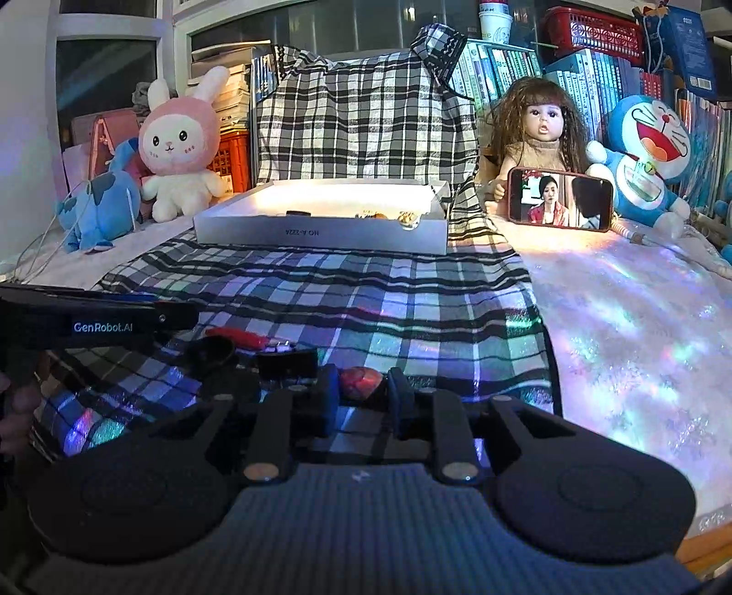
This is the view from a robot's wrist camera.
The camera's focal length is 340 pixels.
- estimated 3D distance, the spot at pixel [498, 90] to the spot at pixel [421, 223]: 45 cm
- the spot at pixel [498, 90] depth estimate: 54 cm
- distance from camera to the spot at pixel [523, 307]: 22 cm
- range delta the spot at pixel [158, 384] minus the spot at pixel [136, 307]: 3 cm
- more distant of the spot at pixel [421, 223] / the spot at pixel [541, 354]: the spot at pixel [421, 223]
